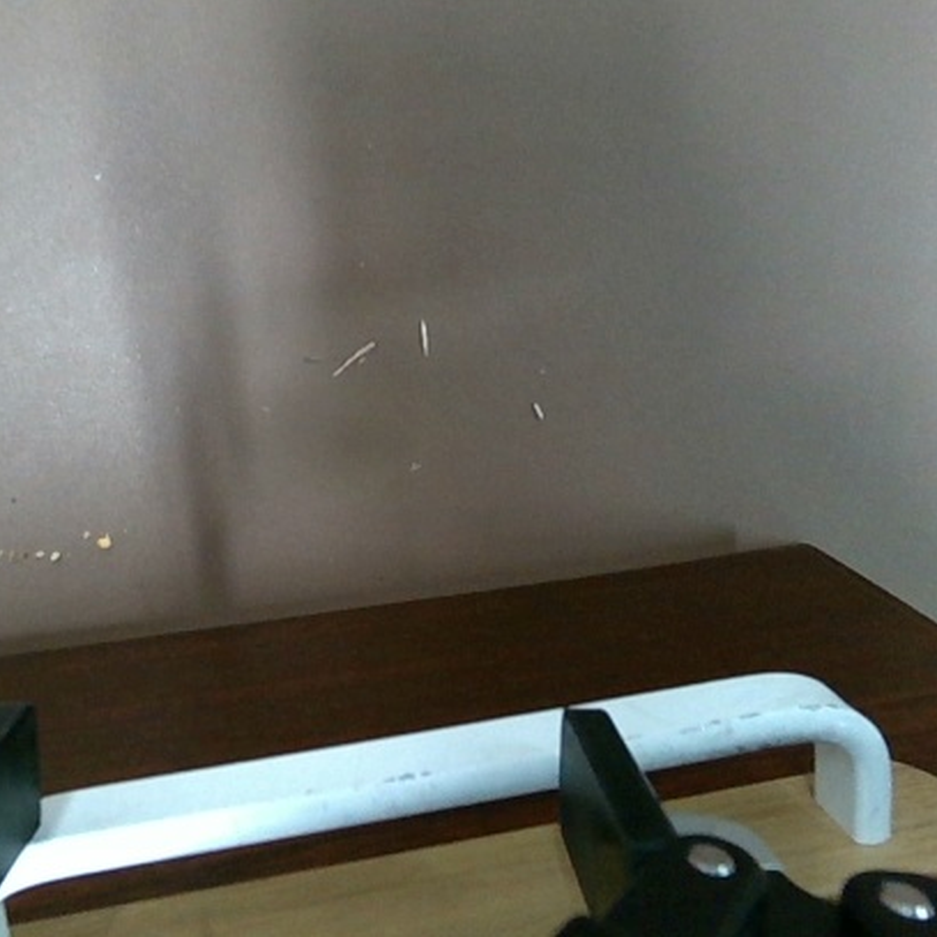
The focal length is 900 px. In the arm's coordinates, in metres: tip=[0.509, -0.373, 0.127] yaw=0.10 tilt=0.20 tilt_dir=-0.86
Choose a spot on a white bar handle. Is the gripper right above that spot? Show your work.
White bar handle: at (417, 772)
Spot straight below the gripper: (274, 480)
Error right in the image: about 0.021 m
Error up in the image: about -0.007 m
Image right, in the arm's axes = (cos(yaw), sin(yaw)) = (cos(0.10), sin(0.10)) = (0.995, 0.100)
Image up, in the arm's axes = (-sin(yaw), cos(yaw)) = (-0.100, 0.995)
Move = error right * image right + error up * image up = 0.021 * (0.995, 0.100) + (-0.007) * (-0.100, 0.995) = (0.022, -0.005) m
Target = tip + move = (0.509, -0.373) + (0.022, -0.005) = (0.531, -0.378) m
Distance to move = sqrt(0.022^2 + (-0.005)^2) = 0.023 m
Lined up (within 0.02 m)? 0.023 >= 0.02, so no
